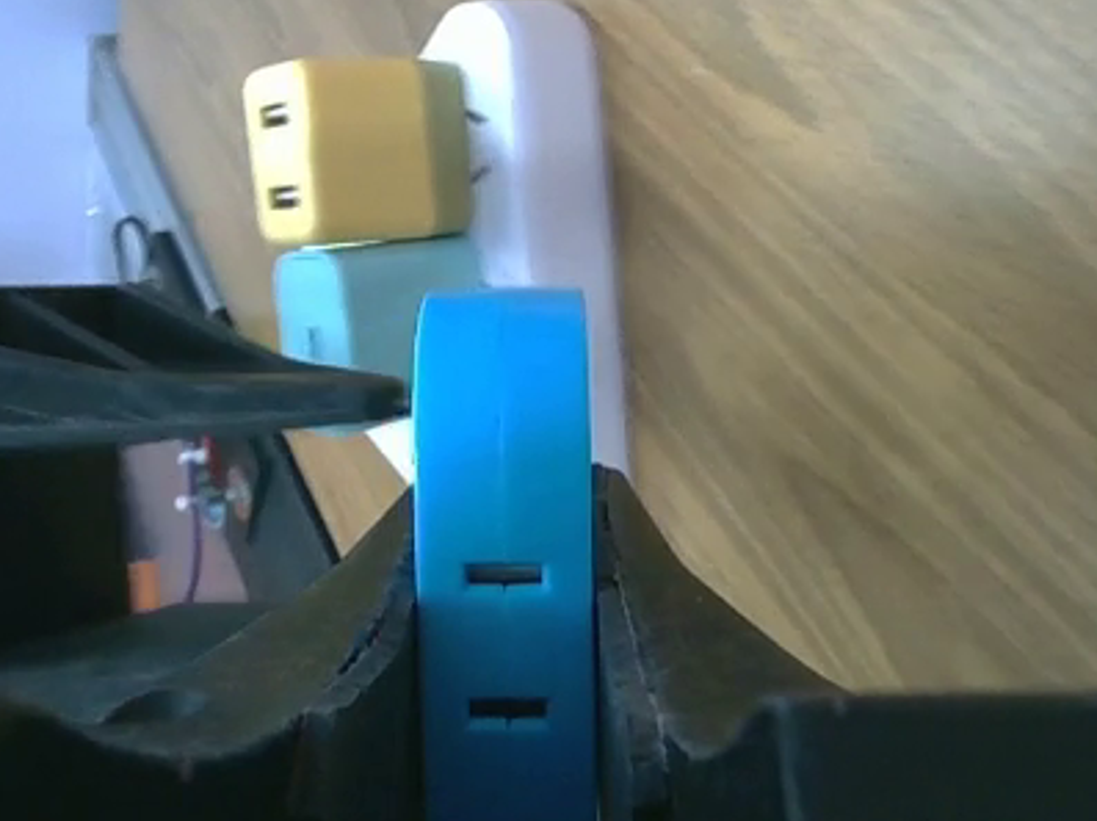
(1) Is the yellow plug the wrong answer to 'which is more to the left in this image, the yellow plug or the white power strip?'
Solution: No
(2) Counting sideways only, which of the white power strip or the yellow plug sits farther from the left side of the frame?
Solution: The white power strip
